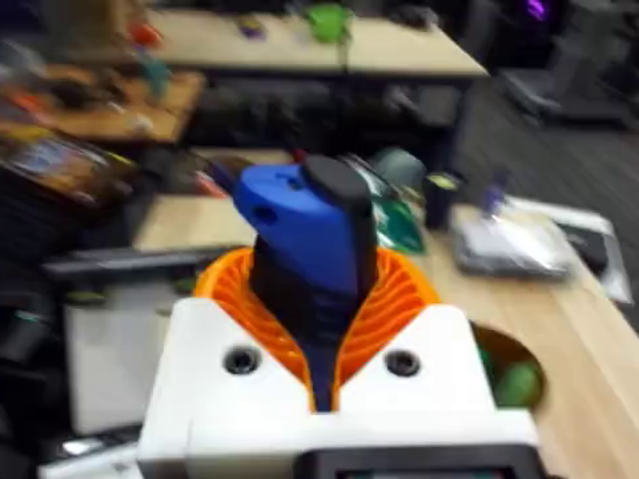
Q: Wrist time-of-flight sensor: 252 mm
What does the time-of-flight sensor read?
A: The time-of-flight sensor reads 252 mm.
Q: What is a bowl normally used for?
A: Holding food or small items
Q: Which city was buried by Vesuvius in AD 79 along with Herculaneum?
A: Pompeii was buried along with Herculaneum.
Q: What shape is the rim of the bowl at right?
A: Round
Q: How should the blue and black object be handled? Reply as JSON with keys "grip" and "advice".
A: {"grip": "firm but gentle", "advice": "Keep it steady between the fingers and lower it slowly before letting go."}
Q: In this picture, how far from the camera is the spot near (309, 240)?
A: 0.15 metres.
